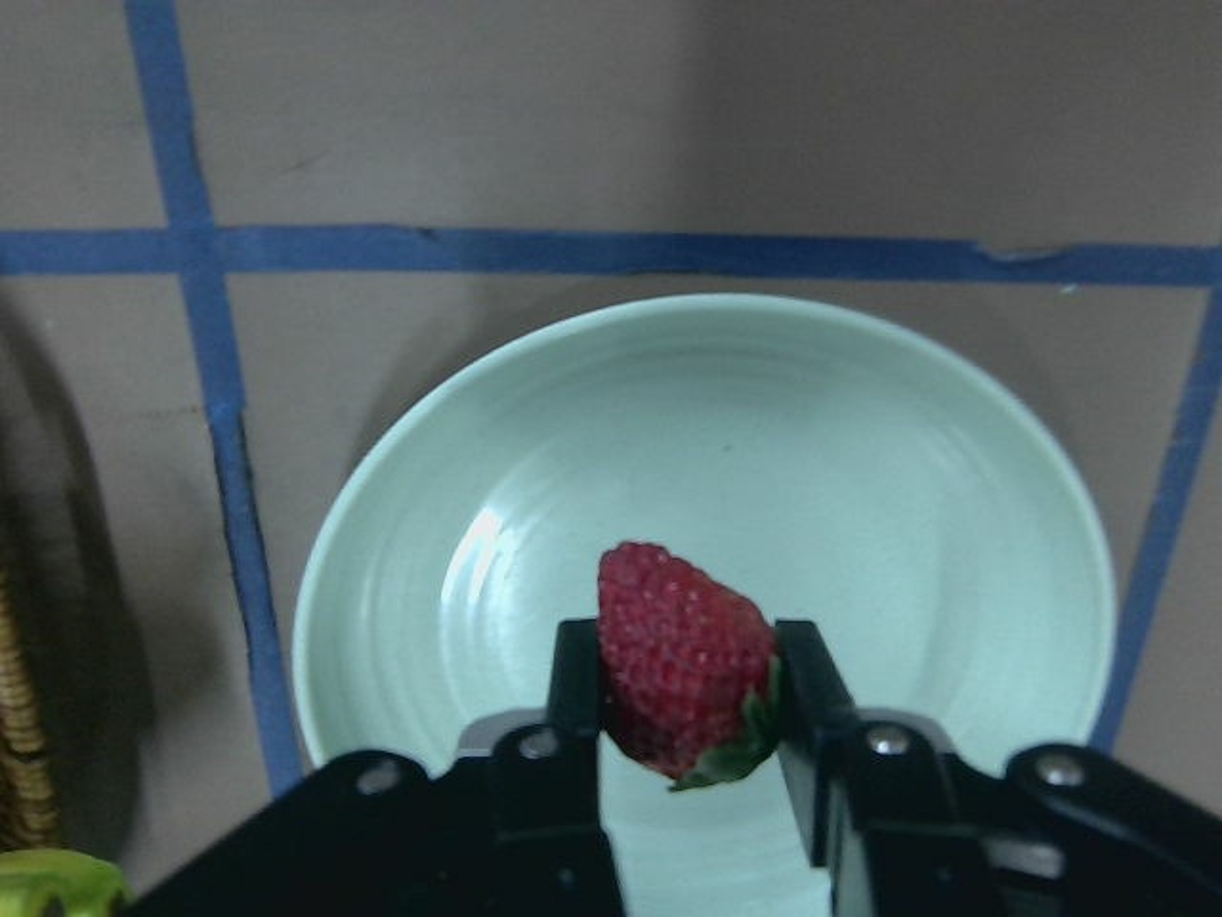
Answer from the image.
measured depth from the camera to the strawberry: 0.13 m
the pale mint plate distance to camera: 0.21 m
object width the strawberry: 0.03 m
